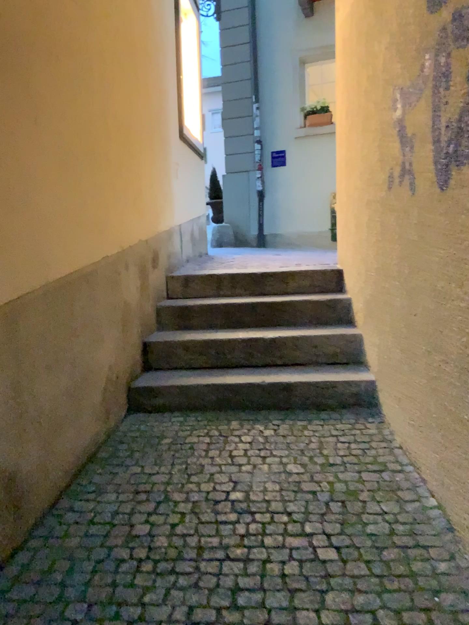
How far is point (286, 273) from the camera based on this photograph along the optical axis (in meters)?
3.71

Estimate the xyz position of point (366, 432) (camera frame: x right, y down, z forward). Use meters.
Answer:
(0.61, 0.59, 2.41)

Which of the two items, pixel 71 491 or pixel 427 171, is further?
pixel 71 491

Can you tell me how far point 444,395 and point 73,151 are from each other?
164 centimetres

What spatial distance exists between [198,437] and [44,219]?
1219 millimetres

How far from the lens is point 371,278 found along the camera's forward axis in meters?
2.81

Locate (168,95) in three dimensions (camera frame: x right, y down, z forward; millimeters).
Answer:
(-466, -1509, 3729)

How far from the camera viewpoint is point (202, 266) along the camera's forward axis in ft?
13.2

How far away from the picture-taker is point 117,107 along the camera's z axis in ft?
8.47

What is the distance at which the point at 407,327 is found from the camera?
2092 mm

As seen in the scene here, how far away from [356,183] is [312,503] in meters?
1.89

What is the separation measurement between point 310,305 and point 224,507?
181cm

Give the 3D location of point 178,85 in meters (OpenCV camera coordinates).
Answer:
(-0.43, -1.72, 4.05)

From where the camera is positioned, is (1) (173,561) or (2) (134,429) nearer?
(1) (173,561)

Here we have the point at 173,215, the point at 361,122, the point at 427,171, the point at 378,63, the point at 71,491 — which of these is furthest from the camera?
the point at 173,215

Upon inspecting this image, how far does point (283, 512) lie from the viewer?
1776 millimetres

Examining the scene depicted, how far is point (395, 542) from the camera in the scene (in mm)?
1580

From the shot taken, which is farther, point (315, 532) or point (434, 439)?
point (434, 439)

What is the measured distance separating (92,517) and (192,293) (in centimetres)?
203

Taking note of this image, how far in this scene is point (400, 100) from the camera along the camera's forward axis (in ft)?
6.77

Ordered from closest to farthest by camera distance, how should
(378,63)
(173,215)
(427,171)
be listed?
(427,171) → (378,63) → (173,215)

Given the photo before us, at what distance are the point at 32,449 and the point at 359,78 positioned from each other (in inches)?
93.0

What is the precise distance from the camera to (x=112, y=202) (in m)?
2.53
